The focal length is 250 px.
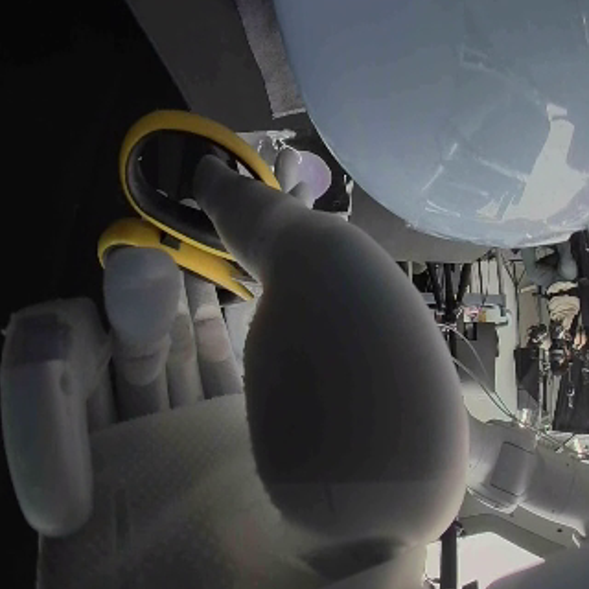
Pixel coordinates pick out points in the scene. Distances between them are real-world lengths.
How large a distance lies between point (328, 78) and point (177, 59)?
209 mm

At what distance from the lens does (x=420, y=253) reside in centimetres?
57.9

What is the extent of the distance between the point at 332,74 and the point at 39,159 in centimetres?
49.8

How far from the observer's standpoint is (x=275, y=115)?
0.835 feet

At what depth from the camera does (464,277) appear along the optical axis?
0.68 meters

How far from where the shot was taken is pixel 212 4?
0.465 feet

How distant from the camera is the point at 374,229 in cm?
48.8

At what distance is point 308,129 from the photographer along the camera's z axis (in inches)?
10.97

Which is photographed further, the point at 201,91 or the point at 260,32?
the point at 201,91

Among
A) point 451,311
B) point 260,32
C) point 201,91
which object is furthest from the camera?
point 451,311

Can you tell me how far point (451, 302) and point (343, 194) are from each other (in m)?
0.58

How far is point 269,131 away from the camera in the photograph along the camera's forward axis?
0.28 meters

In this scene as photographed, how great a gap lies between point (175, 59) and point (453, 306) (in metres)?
0.86

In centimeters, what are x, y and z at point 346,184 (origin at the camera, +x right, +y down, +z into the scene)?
(8.2, -13.1, 36.0)

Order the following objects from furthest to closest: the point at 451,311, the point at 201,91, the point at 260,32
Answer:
1. the point at 451,311
2. the point at 201,91
3. the point at 260,32

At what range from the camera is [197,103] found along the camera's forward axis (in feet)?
0.77

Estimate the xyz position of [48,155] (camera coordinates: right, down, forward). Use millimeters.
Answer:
(-426, -197, 264)

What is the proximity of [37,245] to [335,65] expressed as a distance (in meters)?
0.49

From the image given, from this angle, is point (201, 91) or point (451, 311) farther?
point (451, 311)

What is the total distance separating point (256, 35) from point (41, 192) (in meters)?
0.42

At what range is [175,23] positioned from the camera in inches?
5.84

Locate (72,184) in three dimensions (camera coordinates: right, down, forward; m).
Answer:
(-0.411, -0.165, 0.321)
